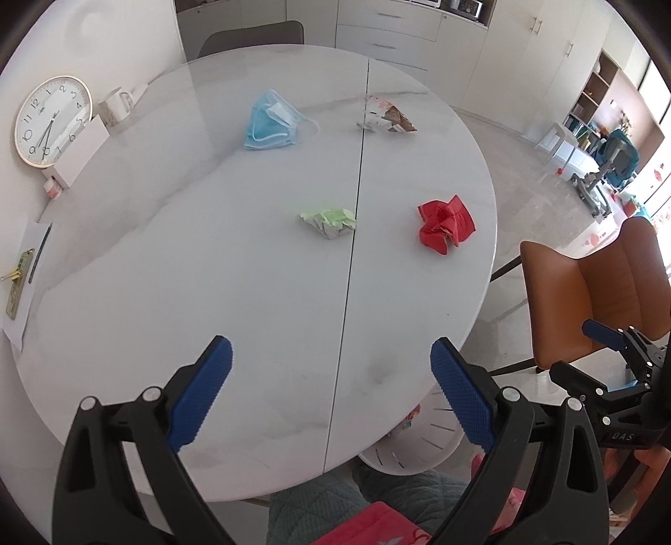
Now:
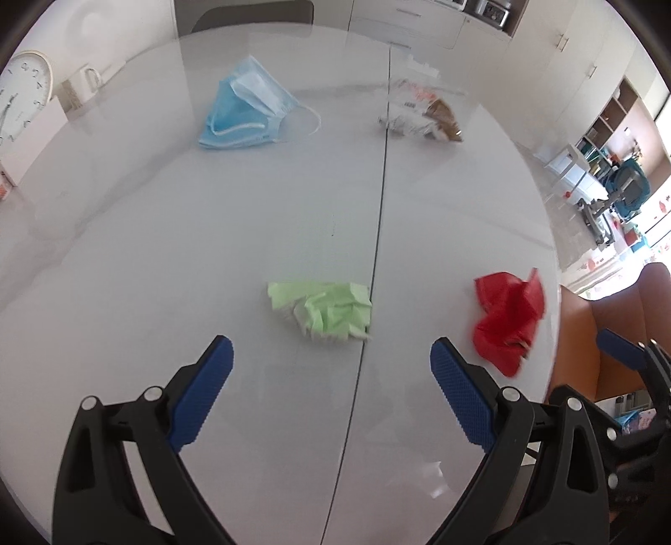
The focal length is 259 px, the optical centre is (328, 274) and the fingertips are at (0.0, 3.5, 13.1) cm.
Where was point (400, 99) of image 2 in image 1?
[369, 109]
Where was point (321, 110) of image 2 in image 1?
[319, 120]
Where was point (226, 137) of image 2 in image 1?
[263, 142]
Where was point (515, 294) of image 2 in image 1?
[441, 209]
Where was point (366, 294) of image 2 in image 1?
[351, 214]
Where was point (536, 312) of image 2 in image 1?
[453, 215]
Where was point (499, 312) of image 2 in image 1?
[433, 220]
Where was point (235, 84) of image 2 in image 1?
[267, 110]
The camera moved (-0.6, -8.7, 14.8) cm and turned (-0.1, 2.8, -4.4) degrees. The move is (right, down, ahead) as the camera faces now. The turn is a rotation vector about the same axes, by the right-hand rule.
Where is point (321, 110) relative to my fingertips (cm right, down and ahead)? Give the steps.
Match in image 1: (319, 120)
Lens distortion: too large to triangulate
Depth: about 26.4 cm
Right of the camera: about -0.8 cm
Down from the camera: about -19.5 cm
Offset = (right, down, depth) - fingertips = (-0.8, -19.5, 26.4) - (0.0, 3.5, 13.1) = (-0.8, -23.0, 13.3) cm
If I closed now, would that point be between the fingertips? no
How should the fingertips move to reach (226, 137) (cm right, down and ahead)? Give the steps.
Match in image 1: (263, 142)
Lens distortion: too large to triangulate
Depth: about 21.3 cm
Right of the camera: about -9.9 cm
Down from the camera: about -13.4 cm
Offset = (right, down, depth) - fingertips = (-9.9, -13.4, 21.3) - (0.0, 3.5, 13.1) = (-9.9, -16.9, 8.2) cm
If I closed now, would that point be between the fingertips? no
